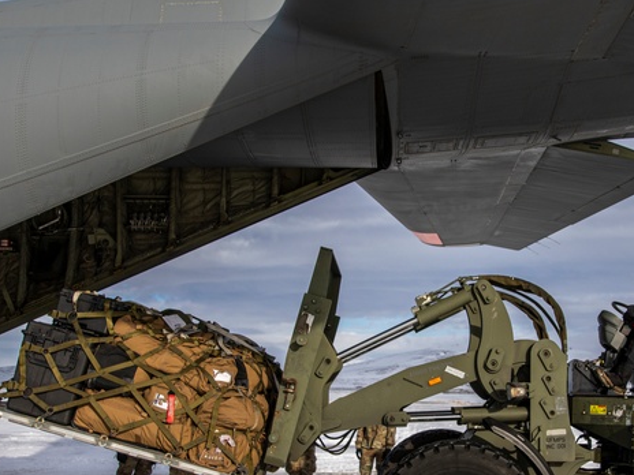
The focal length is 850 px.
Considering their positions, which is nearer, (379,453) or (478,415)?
(478,415)

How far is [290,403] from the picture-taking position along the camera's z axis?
19.2 ft

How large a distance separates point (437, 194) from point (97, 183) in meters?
4.12

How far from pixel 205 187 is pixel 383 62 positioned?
305 centimetres

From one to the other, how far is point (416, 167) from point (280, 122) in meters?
1.51

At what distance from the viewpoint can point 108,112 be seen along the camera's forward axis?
659 cm

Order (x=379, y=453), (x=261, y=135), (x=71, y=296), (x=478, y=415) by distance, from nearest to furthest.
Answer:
(x=478, y=415) → (x=71, y=296) → (x=261, y=135) → (x=379, y=453)

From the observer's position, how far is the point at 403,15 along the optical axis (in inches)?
247

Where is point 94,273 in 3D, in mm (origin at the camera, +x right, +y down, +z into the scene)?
(-2225, 390, 9019)

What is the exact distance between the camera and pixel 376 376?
67.2 meters

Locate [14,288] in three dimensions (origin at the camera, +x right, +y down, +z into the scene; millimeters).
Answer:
(-2972, 535, 8909)

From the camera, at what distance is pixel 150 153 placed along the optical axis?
263 inches

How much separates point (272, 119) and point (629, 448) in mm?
4371

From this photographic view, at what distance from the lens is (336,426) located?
19.4ft

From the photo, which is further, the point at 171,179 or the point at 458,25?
the point at 171,179

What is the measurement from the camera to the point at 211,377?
633 centimetres

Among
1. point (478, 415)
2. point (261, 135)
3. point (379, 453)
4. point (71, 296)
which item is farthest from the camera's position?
point (379, 453)

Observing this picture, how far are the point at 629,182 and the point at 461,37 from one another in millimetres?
3346

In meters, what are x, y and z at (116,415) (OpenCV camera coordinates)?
(-1.42, 1.29, 6.25)

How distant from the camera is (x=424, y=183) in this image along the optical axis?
30.2 ft

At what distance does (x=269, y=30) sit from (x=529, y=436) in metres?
3.66

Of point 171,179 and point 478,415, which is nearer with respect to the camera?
point 478,415

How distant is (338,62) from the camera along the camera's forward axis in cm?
685
